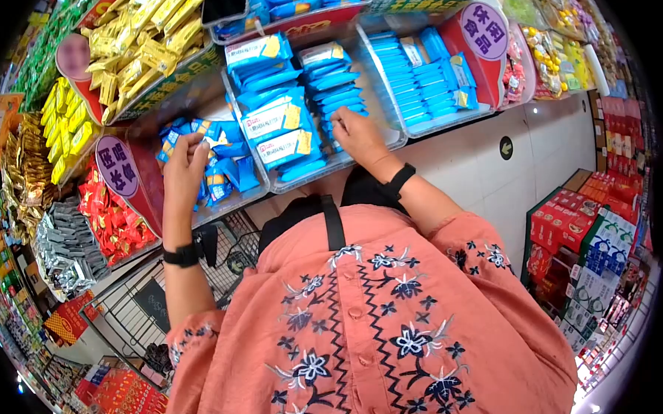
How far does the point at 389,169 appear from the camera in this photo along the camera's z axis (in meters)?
0.380

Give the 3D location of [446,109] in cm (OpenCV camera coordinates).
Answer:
(31.5, -26.3, 52.2)

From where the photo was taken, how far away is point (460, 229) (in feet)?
0.960

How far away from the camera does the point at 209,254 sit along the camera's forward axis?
341mm

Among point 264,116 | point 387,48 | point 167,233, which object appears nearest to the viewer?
point 167,233

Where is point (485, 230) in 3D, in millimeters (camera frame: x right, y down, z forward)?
(229, 33, 281)

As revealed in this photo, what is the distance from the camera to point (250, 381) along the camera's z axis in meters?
0.137

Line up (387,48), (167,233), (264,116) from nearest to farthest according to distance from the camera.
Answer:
(167,233) < (264,116) < (387,48)

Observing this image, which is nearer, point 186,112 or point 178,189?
point 178,189

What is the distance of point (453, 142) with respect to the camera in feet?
4.312

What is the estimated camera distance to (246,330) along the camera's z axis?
190 mm

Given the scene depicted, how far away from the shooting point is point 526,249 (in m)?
1.673

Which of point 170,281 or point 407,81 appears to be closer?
point 170,281

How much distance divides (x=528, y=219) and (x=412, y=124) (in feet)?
6.821

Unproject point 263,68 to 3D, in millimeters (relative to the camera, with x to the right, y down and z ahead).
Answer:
(-123, -260, 355)

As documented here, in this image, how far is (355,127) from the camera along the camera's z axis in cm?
38.3

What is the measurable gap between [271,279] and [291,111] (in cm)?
27.4

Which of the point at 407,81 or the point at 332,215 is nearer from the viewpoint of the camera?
the point at 332,215

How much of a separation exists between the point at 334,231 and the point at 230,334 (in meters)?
0.209

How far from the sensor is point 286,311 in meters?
0.213

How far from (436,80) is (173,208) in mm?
657

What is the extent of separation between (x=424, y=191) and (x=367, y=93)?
333mm

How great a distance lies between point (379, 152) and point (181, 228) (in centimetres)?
34.8
